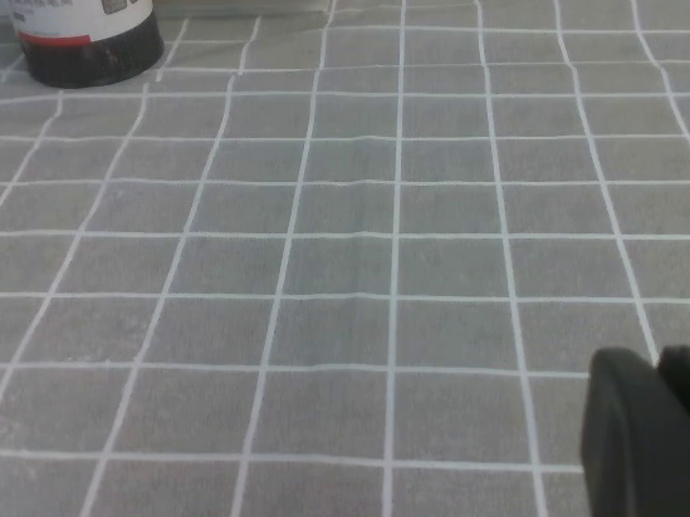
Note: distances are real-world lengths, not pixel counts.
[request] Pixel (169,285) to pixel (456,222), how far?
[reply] 128 mm
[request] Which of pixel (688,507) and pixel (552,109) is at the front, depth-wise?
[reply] pixel (688,507)
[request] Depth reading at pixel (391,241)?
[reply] 332 mm
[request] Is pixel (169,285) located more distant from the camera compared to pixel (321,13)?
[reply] no
